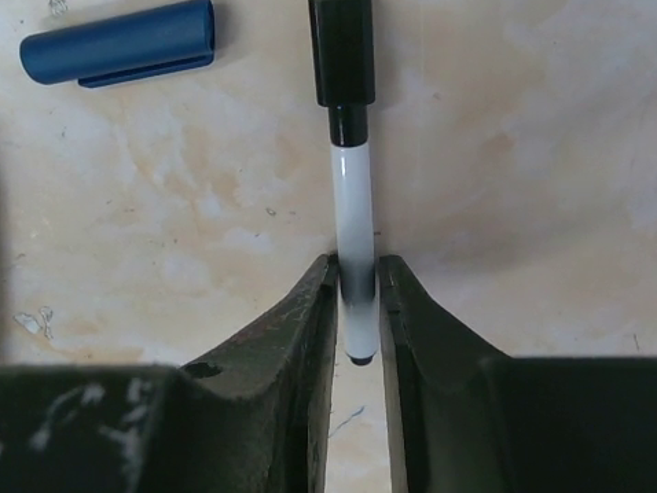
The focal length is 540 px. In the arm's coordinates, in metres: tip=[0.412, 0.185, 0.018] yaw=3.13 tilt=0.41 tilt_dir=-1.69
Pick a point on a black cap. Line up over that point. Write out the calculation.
Black cap: at (341, 28)
Going straight down, the gripper lands at: (360, 257)
Offset right in the image ≈ -0.005 m
Offset up in the image ≈ 0.063 m
Image right, in the arm's axes = (cos(yaw), sin(yaw)) = (cos(3.13), sin(3.13)) = (-1.000, 0.012)
Image up, in the arm's axes = (-sin(yaw), cos(yaw)) = (-0.012, -1.000)
Move = offset right × image right + offset up × image up = -0.005 × (-1.000, 0.012) + 0.063 × (-0.012, -1.000) = (0.004, -0.063) m
Target = tip + move = (0.412, 0.185) + (0.004, -0.063) = (0.416, 0.122) m
Distance to move = √(0.004² + (-0.063)²) = 0.063 m
Lined up before moving (within 0.02 m)? 0.063 ≥ 0.02, so no
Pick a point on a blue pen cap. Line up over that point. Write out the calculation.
Blue pen cap: at (168, 39)
Going straight down, the gripper lands at: (360, 257)
Offset right in the image ≈ -0.041 m
Offset up in the image ≈ 0.061 m
Image right, in the arm's axes = (cos(yaw), sin(yaw)) = (cos(3.13), sin(3.13)) = (-1.000, 0.012)
Image up, in the arm's axes = (-sin(yaw), cos(yaw)) = (-0.012, -1.000)
Move = offset right × image right + offset up × image up = -0.041 × (-1.000, 0.012) + 0.061 × (-0.012, -1.000) = (0.040, -0.061) m
Target = tip + move = (0.412, 0.185) + (0.040, -0.061) = (0.452, 0.124) m
Distance to move = √(0.040² + (-0.061)²) = 0.073 m
Lined up before moving (within 0.02 m)? 0.073 ≥ 0.02, so no
